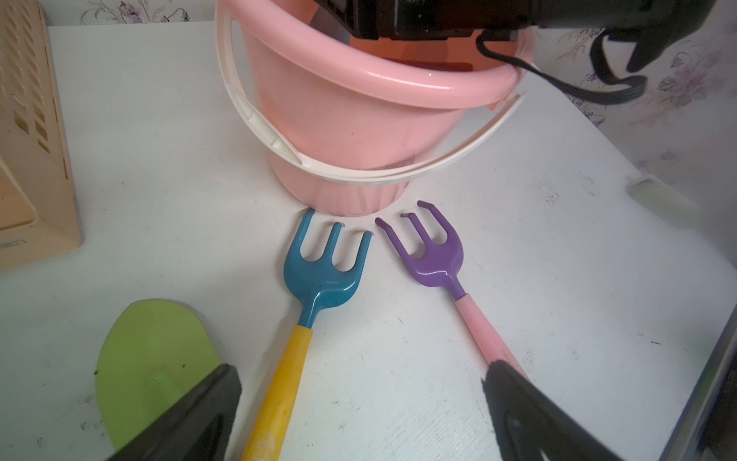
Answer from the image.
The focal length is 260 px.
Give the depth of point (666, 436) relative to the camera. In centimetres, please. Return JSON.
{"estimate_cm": 27.7}
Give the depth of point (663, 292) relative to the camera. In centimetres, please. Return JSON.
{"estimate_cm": 36.7}
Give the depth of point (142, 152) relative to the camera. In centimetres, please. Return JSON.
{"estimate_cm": 26.4}
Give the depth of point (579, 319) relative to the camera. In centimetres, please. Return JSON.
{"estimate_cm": 31.1}
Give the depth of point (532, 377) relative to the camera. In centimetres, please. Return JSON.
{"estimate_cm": 26.7}
